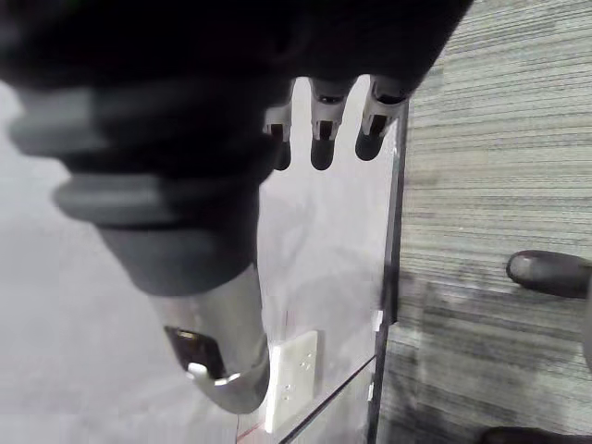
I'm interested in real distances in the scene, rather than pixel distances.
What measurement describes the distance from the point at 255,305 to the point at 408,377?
62.7cm

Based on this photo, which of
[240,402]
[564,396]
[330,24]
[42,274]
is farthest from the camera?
[564,396]

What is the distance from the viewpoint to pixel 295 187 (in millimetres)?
321

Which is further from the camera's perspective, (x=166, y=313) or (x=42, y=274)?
(x=42, y=274)

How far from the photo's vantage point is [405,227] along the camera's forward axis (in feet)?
2.026

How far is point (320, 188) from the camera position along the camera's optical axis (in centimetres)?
38.1

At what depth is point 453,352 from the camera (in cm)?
54.0

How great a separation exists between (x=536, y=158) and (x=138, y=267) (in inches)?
27.17

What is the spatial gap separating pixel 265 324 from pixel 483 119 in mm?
612

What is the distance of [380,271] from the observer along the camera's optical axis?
63.3 centimetres

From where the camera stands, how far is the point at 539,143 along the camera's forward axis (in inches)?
20.42

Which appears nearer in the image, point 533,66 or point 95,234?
point 95,234

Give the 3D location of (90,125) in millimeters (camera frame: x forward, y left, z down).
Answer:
(49, 35, -19)

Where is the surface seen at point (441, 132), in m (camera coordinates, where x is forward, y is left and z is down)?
(0.609, -0.336, -0.217)

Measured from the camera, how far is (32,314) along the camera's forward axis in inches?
4.56

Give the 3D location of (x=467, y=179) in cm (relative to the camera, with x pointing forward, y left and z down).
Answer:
(57.1, -36.8, -10.6)

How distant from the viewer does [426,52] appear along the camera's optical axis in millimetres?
70

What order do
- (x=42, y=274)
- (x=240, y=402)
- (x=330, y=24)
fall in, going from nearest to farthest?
(x=330, y=24) < (x=240, y=402) < (x=42, y=274)

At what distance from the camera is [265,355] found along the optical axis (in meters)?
0.089

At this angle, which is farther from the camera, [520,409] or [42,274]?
[520,409]

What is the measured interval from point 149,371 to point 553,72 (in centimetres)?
79.8

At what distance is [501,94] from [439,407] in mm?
640

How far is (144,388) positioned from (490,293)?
23.24 inches
